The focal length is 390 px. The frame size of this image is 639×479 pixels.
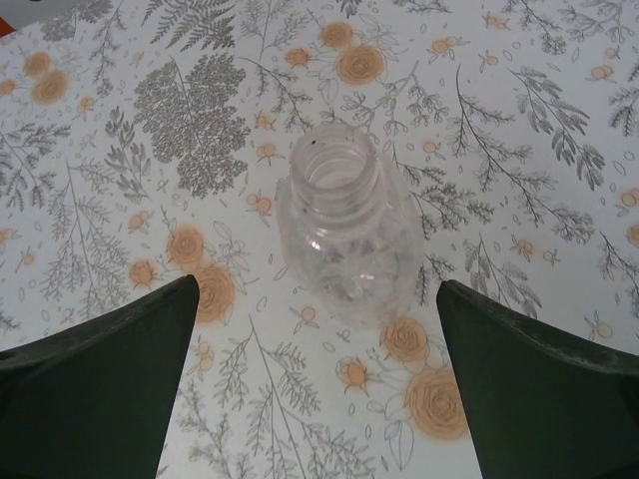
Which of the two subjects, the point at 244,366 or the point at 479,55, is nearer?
the point at 244,366

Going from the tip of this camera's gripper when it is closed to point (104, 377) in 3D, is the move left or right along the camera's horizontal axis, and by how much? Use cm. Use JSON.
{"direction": "left", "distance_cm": 4.6}

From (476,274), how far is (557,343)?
17.4 cm

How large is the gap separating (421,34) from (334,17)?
0.262ft

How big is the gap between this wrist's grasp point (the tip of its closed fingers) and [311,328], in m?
0.119

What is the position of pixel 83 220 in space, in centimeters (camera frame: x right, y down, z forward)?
(-19.9, -1.5, 32.5)

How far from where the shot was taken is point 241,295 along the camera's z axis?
0.912 ft

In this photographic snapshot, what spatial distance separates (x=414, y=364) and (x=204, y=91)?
0.933 ft

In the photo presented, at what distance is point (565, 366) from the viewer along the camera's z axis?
0.072 m

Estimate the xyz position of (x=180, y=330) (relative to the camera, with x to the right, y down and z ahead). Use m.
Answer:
(-0.048, 0.031, 0.132)

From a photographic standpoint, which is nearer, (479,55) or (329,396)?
(329,396)

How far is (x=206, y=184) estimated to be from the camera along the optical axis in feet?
1.031

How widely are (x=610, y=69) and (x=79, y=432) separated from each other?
0.368 m

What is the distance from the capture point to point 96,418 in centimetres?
8.3

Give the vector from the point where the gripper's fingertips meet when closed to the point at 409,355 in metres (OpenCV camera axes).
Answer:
(0.057, 0.054, 0.095)

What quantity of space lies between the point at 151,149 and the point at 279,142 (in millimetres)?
115

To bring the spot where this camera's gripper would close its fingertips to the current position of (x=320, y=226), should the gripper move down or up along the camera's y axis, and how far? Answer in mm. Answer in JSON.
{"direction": "up", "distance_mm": 23}

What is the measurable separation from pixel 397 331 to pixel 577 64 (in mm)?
239

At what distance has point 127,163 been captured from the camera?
336 mm

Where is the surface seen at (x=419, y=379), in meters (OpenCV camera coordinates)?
(0.060, 0.087, 0.239)

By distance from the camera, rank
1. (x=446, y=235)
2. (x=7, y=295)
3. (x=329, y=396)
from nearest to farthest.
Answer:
(x=329, y=396) < (x=446, y=235) < (x=7, y=295)

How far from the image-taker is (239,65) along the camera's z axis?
1.147ft

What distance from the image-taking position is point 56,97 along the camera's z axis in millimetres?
380

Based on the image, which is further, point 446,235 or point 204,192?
point 204,192

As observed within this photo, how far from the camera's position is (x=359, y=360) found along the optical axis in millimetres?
249

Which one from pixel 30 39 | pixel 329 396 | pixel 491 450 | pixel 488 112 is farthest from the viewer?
pixel 30 39

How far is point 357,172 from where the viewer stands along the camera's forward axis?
11.9cm
